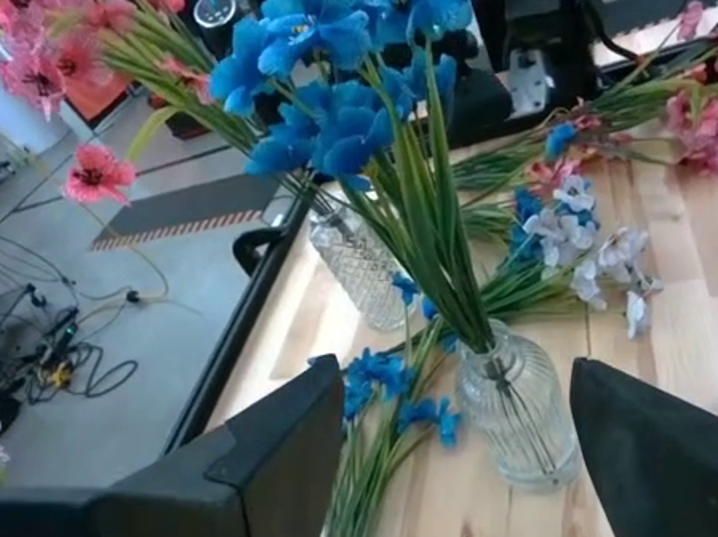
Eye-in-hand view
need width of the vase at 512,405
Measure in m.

0.057 m, roughly.

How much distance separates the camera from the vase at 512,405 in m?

0.292 m.

